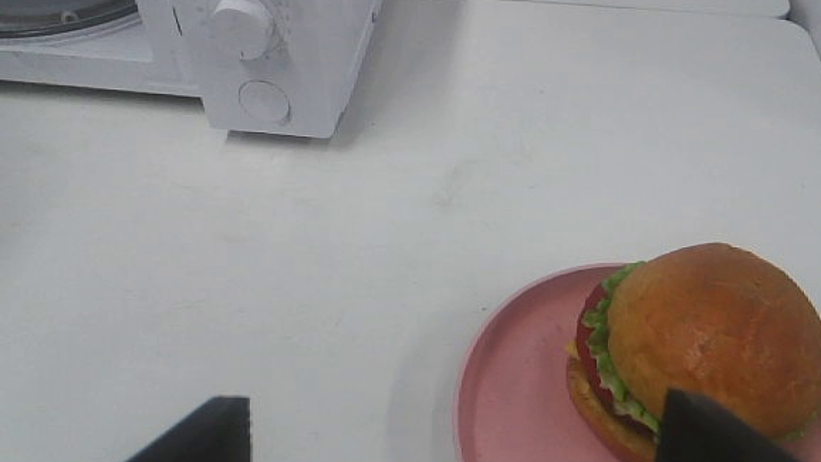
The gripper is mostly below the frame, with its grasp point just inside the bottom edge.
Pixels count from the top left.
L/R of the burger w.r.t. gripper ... Right
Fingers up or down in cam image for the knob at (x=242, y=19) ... Up
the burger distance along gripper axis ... 173 millimetres
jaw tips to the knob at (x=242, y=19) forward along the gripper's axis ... 360 millimetres
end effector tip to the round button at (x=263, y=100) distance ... 427 millimetres
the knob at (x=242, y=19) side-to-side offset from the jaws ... Left 122 millimetres
